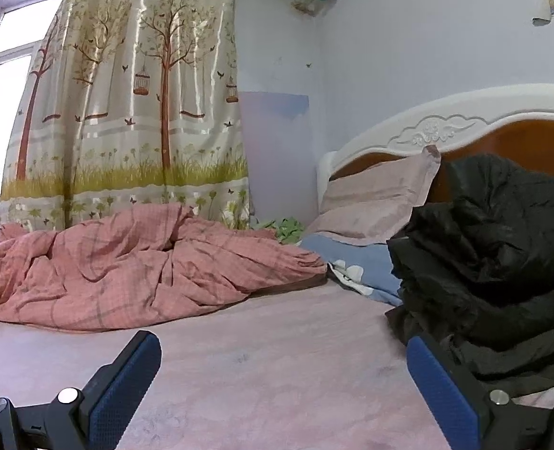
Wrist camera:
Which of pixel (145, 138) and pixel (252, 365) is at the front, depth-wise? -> Pixel (252, 365).
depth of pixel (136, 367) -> 8.2 cm.
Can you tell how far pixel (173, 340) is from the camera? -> 40.5 cm.
